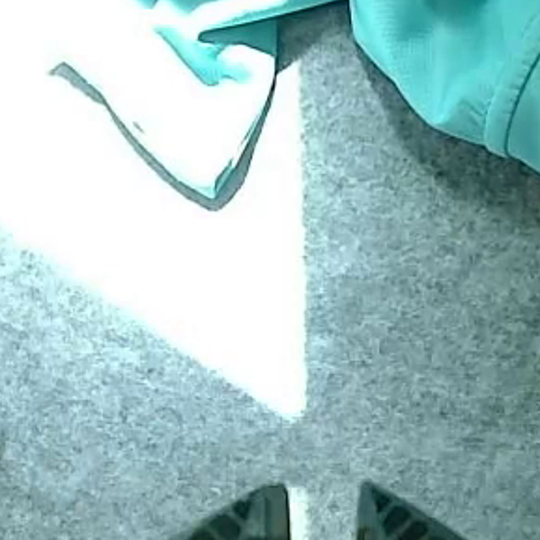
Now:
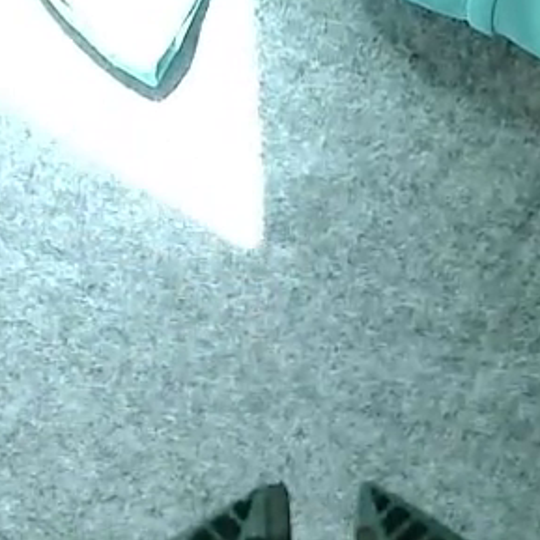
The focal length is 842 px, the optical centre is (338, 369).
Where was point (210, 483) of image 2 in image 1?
out of view
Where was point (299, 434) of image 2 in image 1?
[333, 507]
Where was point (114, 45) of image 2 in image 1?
[179, 164]
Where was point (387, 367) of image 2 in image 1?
[414, 446]
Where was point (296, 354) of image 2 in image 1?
[331, 433]
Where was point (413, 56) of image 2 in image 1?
[438, 174]
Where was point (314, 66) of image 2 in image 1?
[352, 182]
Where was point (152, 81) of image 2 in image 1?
[210, 193]
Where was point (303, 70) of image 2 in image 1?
[342, 185]
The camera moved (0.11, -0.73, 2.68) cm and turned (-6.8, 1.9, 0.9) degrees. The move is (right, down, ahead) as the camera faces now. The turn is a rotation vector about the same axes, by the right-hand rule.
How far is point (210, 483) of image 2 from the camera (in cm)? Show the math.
In image 1: out of view, so can't triangulate
Depth ≈ 25.6 cm
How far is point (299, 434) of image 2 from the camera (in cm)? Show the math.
In image 1: (333, 507)
Lens distortion: small
Without the rotation = (333, 507) rotated by (6.8, -1.9, -0.9) degrees = (307, 406)
Parallax in y = 406 - 434 = -28 px
Pixels from centre = 406 - 369 = 37 px
Depth = (focal length · move down - pixels from centre · move ahead) / parallax = (842 · (-0.73) - 37 · 2.68) / (-28) = (-614.66 - 99.16) / (-28) = -713.82 / (-28) = 25.5 cm
